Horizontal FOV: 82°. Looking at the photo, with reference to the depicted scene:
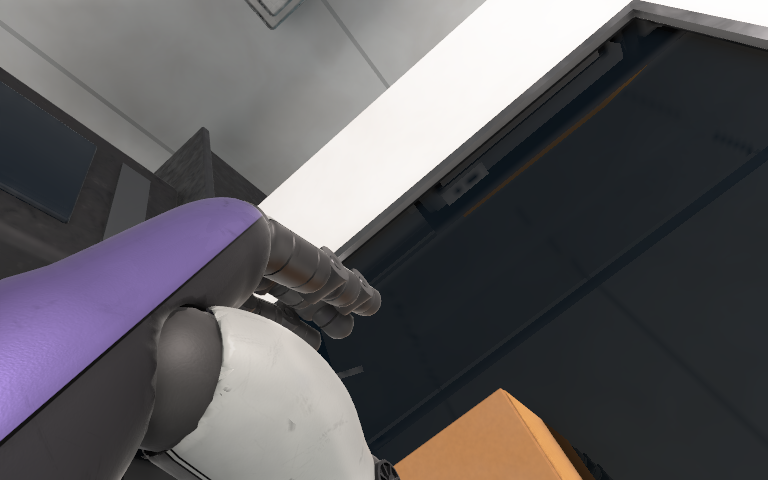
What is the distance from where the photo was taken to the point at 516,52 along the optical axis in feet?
3.075

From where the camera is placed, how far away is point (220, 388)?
0.116 m

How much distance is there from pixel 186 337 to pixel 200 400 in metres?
0.017

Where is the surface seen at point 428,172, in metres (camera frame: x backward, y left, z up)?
(-0.890, -0.090, 0.136)

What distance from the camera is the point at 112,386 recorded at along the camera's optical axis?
9.4 centimetres

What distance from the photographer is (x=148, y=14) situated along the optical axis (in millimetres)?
2136

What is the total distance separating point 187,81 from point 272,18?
765 millimetres

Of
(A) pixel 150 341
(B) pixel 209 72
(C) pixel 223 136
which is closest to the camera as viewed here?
(A) pixel 150 341

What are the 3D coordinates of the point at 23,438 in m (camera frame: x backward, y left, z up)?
(-0.075, 0.061, -0.034)

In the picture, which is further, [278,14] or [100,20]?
[100,20]

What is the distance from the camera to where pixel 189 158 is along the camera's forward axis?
1.825 meters

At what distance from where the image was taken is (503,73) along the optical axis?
3.032ft

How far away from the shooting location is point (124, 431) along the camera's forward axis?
9.4cm

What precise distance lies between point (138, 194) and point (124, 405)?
1481 millimetres

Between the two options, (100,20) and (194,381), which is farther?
(100,20)

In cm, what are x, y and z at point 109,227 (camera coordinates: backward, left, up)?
(-115.8, 72.0, 3.3)

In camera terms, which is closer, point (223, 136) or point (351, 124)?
point (351, 124)

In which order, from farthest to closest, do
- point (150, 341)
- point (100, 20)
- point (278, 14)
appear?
point (100, 20) → point (278, 14) → point (150, 341)

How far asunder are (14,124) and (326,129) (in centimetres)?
179.4

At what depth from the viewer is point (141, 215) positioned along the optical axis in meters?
1.316

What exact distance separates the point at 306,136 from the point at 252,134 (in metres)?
0.325

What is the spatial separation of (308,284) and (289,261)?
29 millimetres

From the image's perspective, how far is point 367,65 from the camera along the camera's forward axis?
2.631 meters
